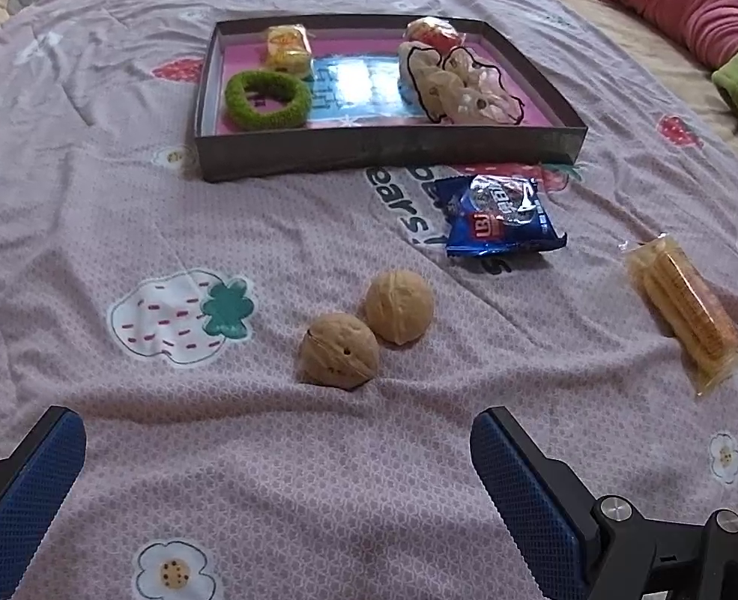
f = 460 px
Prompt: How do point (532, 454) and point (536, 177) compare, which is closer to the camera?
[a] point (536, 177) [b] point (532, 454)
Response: b

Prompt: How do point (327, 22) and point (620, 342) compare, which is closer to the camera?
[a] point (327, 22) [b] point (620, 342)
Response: b

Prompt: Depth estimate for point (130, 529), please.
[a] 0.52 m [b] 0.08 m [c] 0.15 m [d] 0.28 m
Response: c

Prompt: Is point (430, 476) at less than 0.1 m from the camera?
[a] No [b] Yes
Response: a

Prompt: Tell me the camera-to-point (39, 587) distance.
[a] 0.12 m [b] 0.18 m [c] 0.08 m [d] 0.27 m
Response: a

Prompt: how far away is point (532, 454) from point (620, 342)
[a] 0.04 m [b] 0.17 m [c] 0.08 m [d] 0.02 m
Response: b

